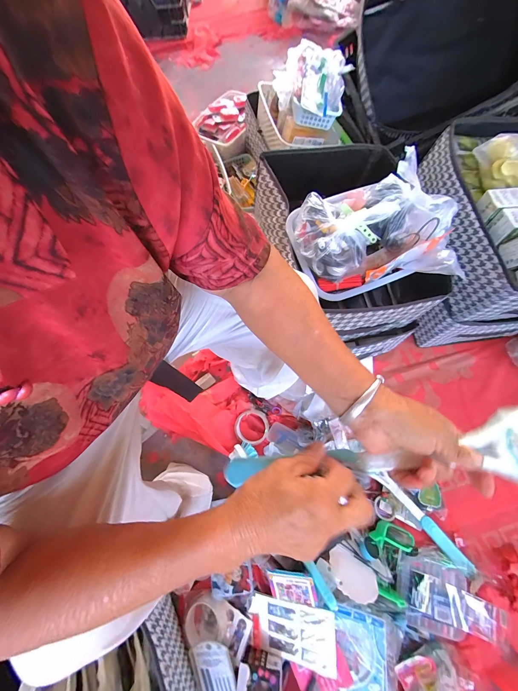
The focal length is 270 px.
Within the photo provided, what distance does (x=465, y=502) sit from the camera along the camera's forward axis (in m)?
0.66

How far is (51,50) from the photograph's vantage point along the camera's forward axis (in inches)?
4.16

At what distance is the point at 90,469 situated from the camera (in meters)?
0.31

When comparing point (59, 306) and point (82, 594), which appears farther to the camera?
point (82, 594)

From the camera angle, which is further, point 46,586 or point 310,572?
point 310,572

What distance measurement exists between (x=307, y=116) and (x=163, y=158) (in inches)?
28.66

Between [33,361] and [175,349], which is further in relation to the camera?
[175,349]

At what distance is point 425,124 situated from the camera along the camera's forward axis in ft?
2.49

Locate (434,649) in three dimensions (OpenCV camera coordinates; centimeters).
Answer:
(35.4, 61.2, 53.5)

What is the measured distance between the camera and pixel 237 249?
241 millimetres

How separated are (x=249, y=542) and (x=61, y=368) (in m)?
0.20

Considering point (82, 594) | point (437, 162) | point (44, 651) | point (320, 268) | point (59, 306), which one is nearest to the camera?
point (59, 306)

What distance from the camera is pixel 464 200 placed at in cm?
54.5

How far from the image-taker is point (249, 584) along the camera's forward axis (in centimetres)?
55.5

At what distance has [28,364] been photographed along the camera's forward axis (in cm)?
16.1

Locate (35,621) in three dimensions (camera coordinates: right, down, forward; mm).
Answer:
(-156, 192, 185)

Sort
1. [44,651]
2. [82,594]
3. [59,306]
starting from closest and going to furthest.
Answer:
[59,306] → [82,594] → [44,651]

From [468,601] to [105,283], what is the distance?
0.90m

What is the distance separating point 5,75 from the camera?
9.4 centimetres

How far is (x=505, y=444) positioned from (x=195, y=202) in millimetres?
335

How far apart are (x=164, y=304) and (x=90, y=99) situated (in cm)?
13.4

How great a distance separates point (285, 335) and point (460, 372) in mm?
731

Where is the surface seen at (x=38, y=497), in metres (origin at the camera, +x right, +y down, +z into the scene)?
(-0.229, 0.158, 0.277)
